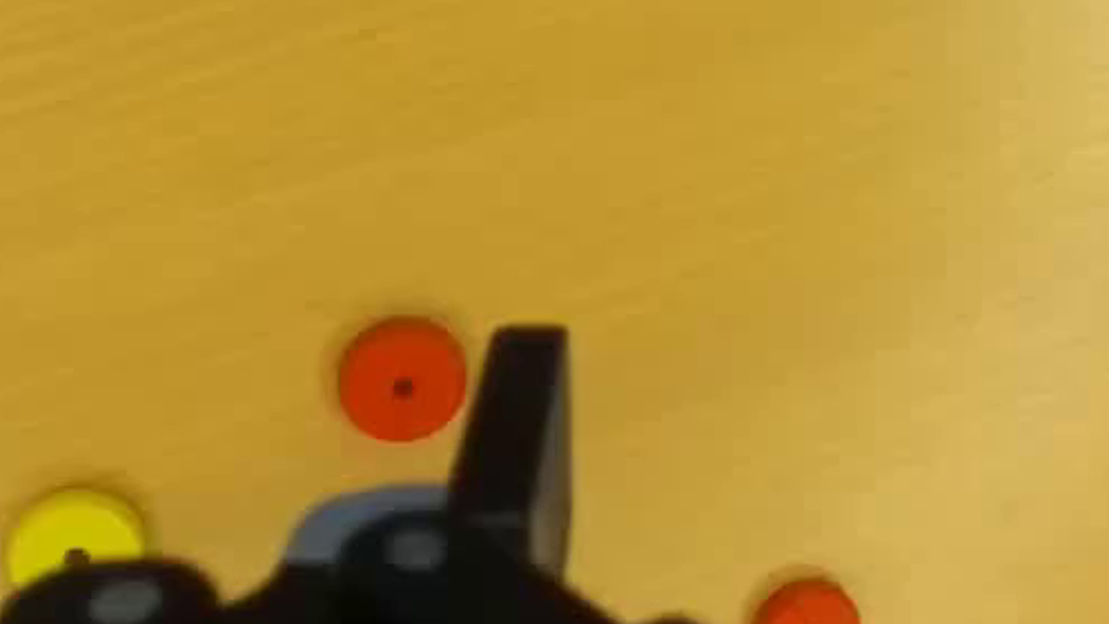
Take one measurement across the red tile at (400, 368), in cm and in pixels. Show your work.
Actual size ≈ 3.9 cm
Edge pixels: (400, 315), (400, 442)
Size in the image = 442 − 315 = 127 px
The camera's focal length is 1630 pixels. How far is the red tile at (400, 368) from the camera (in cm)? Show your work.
Depth = focal length × actual size ÷ size in the image = 1630 × 3.9 ÷ 127 = 50.1 cm
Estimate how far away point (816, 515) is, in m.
0.539
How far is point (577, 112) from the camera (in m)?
0.476
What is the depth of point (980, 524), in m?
0.558
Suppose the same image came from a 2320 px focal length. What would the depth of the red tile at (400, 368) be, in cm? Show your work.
Depth = focal length × actual size ÷ size in the image = 2320 × 3.9 ÷ 127 = 71.2 cm
